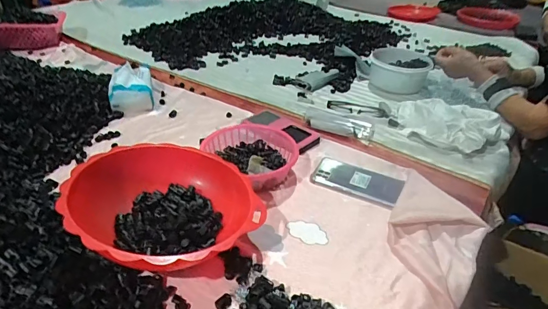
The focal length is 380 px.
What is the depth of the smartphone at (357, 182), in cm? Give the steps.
Edges: (315, 168), (399, 195)
Physical size parallel to the image plane ≈ 15.6 cm
Size in the image = √((399 − 315)² + (195 − 168)²) = 88 px
Distance from the camera = focal length × physical size / size in the image = 380 × 15.6 / 88 = 67.4 cm
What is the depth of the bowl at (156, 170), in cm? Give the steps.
Edges: (55, 209), (267, 209)
Physical size parallel to the image plane ≈ 29.3 cm
Size in the image = 267 − 55 = 212 px
Distance from the camera = focal length × physical size / size in the image = 380 × 29.3 / 212 = 52.5 cm
